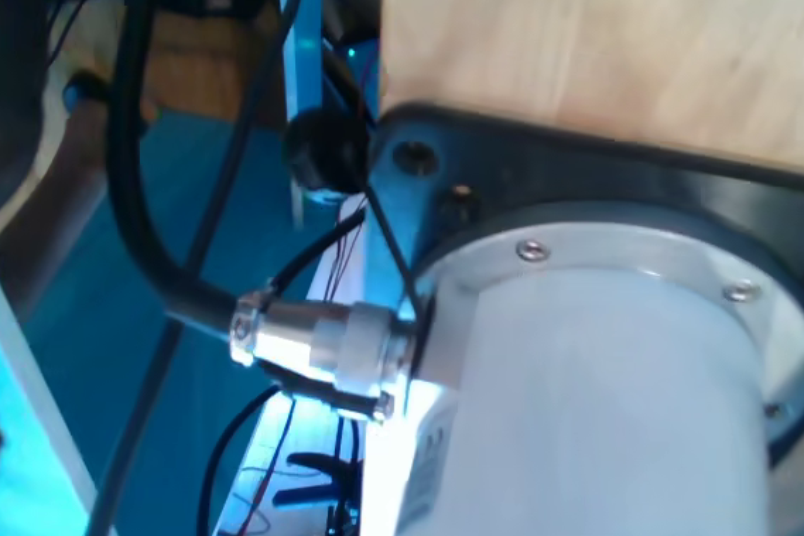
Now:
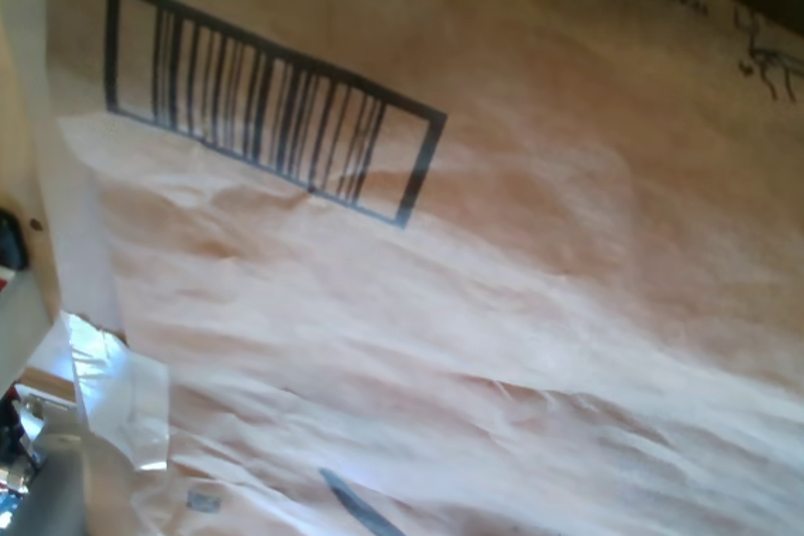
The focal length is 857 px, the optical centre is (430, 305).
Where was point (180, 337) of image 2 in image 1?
out of view
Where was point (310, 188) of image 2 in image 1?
out of view
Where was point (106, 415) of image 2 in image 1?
out of view
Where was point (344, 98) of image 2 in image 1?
out of view
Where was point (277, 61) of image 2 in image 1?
out of view
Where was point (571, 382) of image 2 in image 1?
out of view
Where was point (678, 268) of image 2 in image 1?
out of view
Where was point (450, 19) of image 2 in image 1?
out of view
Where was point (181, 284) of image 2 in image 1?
out of view
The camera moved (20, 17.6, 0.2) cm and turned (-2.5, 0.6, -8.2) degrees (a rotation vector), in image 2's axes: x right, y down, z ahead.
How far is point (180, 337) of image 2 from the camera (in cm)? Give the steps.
In image 1: out of view, so can't triangulate
Depth by eye ~ 32.8 cm
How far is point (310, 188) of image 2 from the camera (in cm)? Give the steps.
In image 1: out of view, so can't triangulate
Depth by eye ~ 20.1 cm
